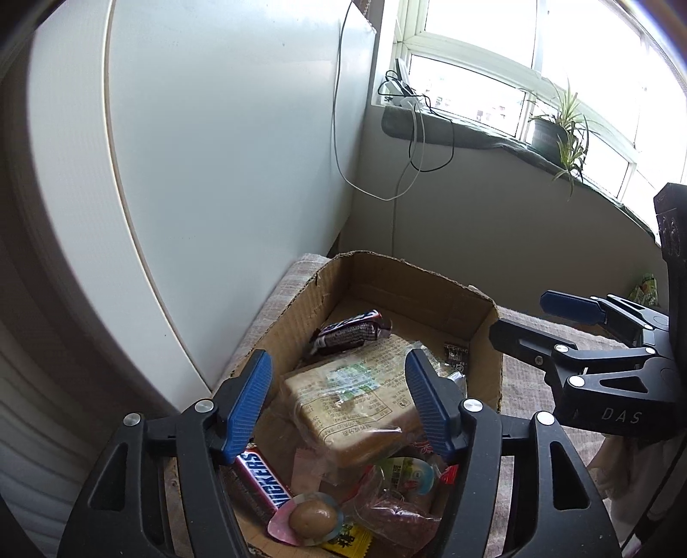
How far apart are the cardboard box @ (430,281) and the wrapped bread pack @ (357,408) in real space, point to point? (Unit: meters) Straight line: 0.152 meters.
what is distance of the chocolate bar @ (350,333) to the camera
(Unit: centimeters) I'd estimate 22.0 centimeters.
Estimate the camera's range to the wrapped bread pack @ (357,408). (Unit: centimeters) About 15.5 centimeters from the camera.
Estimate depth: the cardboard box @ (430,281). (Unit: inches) The depth is 10.0 inches.
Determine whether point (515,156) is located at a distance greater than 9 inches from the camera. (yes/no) Yes.
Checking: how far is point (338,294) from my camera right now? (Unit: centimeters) Close to 28.4 centimeters.
